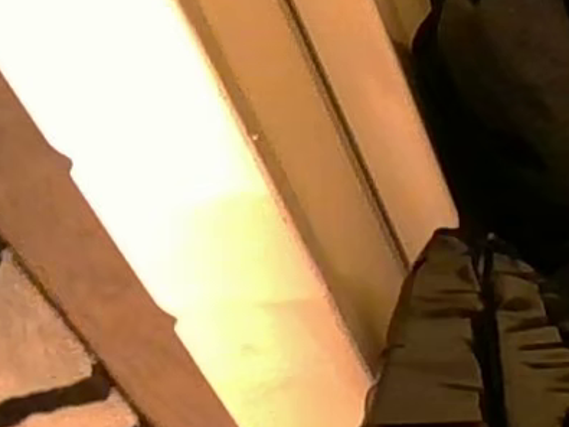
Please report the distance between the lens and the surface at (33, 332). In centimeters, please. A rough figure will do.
~61 centimeters
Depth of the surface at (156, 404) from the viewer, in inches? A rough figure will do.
~25 inches
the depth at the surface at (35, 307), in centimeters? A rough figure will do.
~60 centimeters
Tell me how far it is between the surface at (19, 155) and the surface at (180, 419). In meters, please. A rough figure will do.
~0.21 meters
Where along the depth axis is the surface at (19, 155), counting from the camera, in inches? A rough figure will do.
~22 inches
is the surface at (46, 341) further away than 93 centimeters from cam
No
